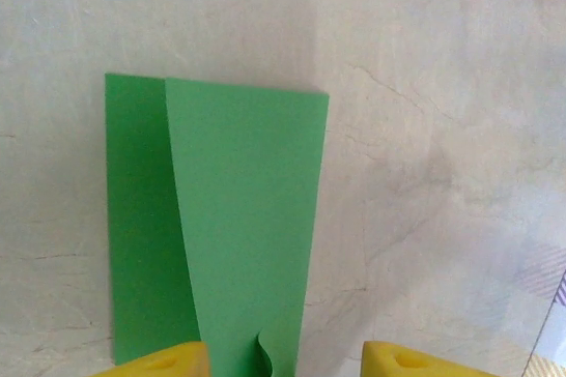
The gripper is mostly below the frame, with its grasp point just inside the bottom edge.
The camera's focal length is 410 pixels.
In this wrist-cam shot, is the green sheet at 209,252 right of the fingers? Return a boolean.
False
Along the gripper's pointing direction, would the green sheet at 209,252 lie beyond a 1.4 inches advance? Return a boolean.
True
